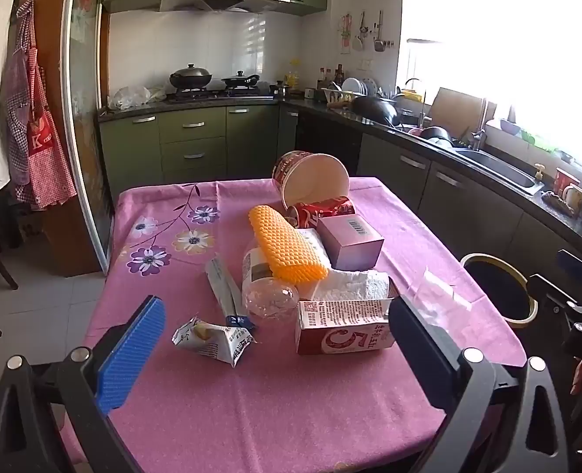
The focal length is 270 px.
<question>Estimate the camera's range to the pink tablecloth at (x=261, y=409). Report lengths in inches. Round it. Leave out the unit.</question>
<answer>8</answer>
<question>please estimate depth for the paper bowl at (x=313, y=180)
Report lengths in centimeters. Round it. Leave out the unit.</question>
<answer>47</answer>
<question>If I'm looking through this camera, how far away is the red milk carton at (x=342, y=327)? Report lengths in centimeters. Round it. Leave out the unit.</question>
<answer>25</answer>
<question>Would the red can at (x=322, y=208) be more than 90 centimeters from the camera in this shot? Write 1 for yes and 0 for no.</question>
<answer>0</answer>
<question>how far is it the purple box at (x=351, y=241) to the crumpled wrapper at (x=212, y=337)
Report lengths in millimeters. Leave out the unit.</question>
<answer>220</answer>
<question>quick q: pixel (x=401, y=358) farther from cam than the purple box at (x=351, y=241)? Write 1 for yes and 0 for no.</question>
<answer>0</answer>
